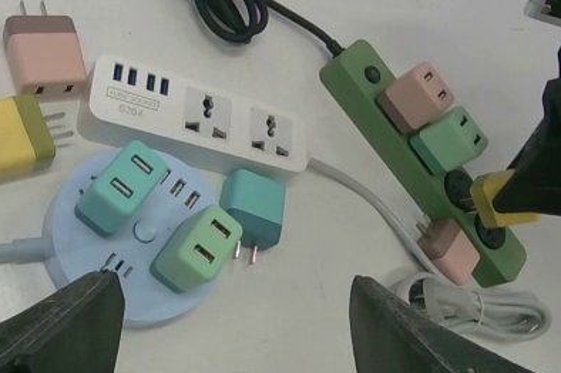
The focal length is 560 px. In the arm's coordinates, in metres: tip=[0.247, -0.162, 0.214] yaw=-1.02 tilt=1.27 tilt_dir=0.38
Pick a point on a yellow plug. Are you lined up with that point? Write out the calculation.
Yellow plug: pixel (6, 137)
Where the gripper would land if lowered vertically: (75, 351)
Error right in the image ≈ -0.055 m
Error up in the image ≈ 0.110 m
Image right, in the arm's axes = (cos(yaw), sin(yaw)) = (cos(-1.02), sin(-1.02)) = (0.523, -0.852)
Image up, in the arm's axes = (-sin(yaw), cos(yaw)) = (0.852, 0.523)
Move = error right × image right + error up × image up = -0.055 × (0.523, -0.852) + 0.110 × (0.852, 0.523) = (0.065, 0.104) m
Target = tip + move = (0.247, -0.162) + (0.065, 0.104) = (0.312, -0.058) m
Length of the move = √(0.065² + 0.104²) = 0.123 m
Lined up (within 0.02 m)? 0.123 ≥ 0.02, so no
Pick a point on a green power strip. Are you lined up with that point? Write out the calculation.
Green power strip: pixel (356, 74)
Where the gripper would land if lowered vertically: (75, 351)
Error right in the image ≈ 0.193 m
Error up in the image ≈ 0.231 m
Image right, in the arm's axes = (cos(yaw), sin(yaw)) = (cos(-1.02), sin(-1.02)) = (0.523, -0.852)
Image up, in the arm's axes = (-sin(yaw), cos(yaw)) = (0.852, 0.523)
Move = error right × image right + error up × image up = 0.193 × (0.523, -0.852) + 0.231 × (0.852, 0.523) = (0.298, -0.044) m
Target = tip + move = (0.247, -0.162) + (0.298, -0.044) = (0.545, -0.206) m
Length of the move = √(0.298² + (-0.044)²) = 0.301 m
Lined up (within 0.02 m)? 0.301 ≥ 0.02, so no
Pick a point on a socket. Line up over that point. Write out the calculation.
Socket: pixel (221, 131)
Where the gripper would land if lowered vertically: (75, 351)
Error right in the image ≈ 0.074 m
Error up in the image ≈ 0.147 m
Image right, in the arm's axes = (cos(yaw), sin(yaw)) = (cos(-1.02), sin(-1.02)) = (0.523, -0.852)
Image up, in the arm's axes = (-sin(yaw), cos(yaw)) = (0.852, 0.523)
Move = error right × image right + error up × image up = 0.074 × (0.523, -0.852) + 0.147 × (0.852, 0.523) = (0.164, 0.014) m
Target = tip + move = (0.247, -0.162) + (0.164, 0.014) = (0.411, -0.148) m
Length of the move = √(0.164² + 0.014²) = 0.165 m
Already lined up (within 0.02 m)? 0.165 ≥ 0.02, so no
